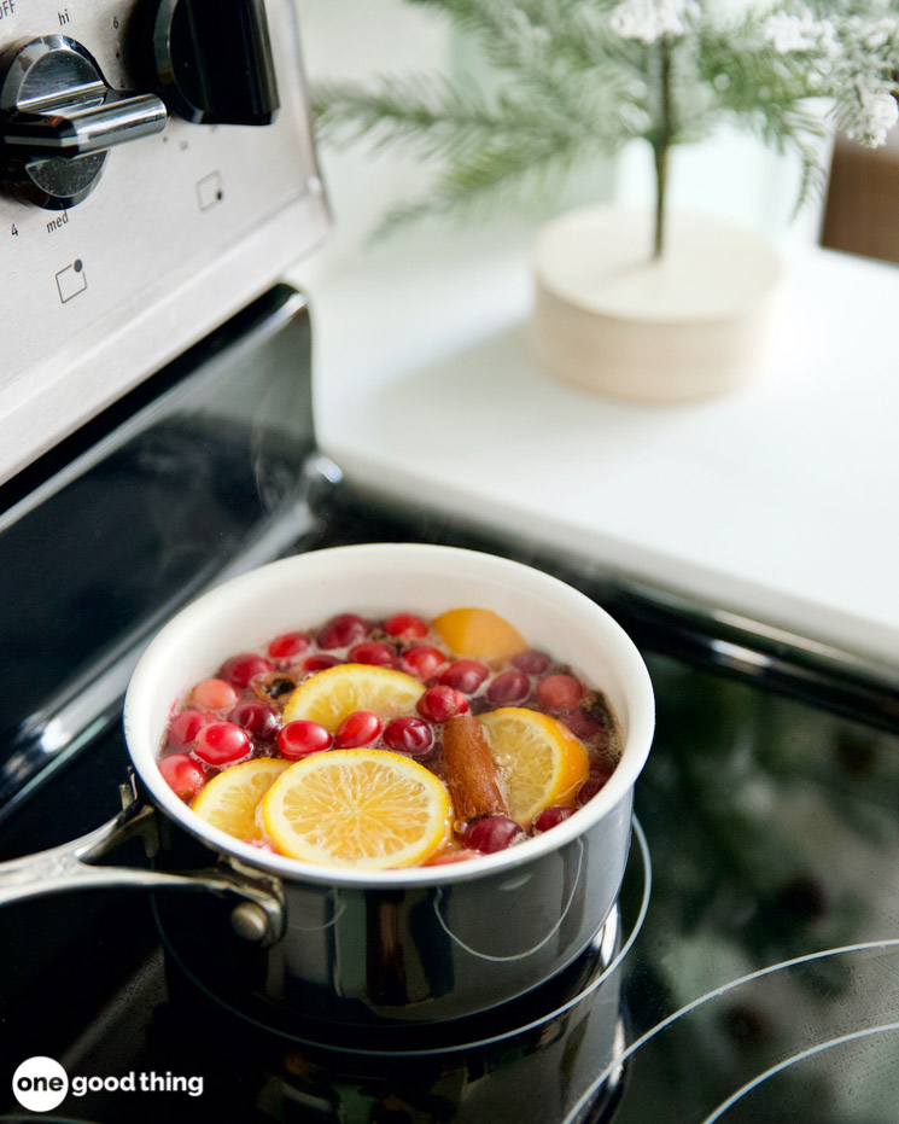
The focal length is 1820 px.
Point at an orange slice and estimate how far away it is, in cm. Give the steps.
Pixel: (358, 810)
Endpoints: (262, 808), (448, 813)
Apparent size = sqrt((448 - 262)^2 + (813 - 808)^2) = 186 px
Actual size ≈ 6.2 cm
Depth = focal length * actual size / apparent size = 1820 * 6.2 / 186 = 60.7 cm
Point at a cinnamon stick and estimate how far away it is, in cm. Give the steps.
Pixel: (471, 769)
Endpoints: (456, 715), (482, 815)
Apparent size = sqrt((482 - 456)^2 + (815 - 715)^2) = 103 px
Actual size ≈ 3.6 cm
Depth = focal length * actual size / apparent size = 1820 * 3.6 / 103 = 63.6 cm
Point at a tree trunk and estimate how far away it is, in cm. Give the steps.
Pixel: (663, 146)
Endpoints: (655, 260), (665, 38)
Apparent size = sqrt((665 - 655)^2 + (260 - 38)^2) = 222 px
Actual size ≈ 10.2 cm
Depth = focal length * actual size / apparent size = 1820 * 10.2 / 222 = 83.6 cm
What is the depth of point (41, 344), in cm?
62.8
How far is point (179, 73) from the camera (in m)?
0.632
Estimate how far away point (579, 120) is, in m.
0.896
